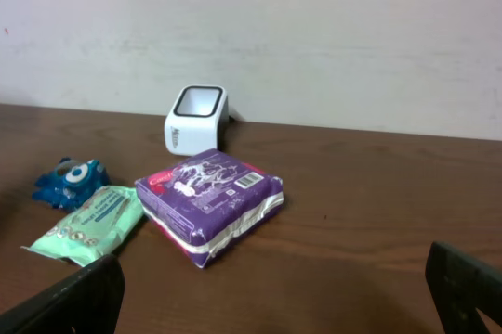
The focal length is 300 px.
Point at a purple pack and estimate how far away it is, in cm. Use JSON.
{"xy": [210, 196], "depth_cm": 31.0}
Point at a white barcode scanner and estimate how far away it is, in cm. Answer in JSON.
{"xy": [196, 123], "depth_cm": 46.8}
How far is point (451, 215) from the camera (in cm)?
37.5
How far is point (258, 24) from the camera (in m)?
0.527
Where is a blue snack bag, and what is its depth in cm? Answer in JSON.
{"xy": [68, 186], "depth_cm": 34.2}
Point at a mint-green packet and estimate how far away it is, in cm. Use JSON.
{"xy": [88, 233], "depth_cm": 30.5}
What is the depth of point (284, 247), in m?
0.330
